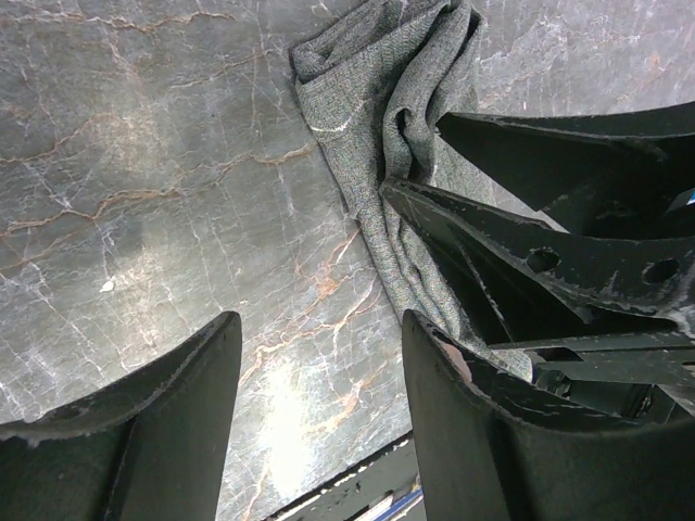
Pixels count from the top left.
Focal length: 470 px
axial distance tip to the cloth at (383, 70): 11 centimeters
left or right from the fingertips to the cloth: right
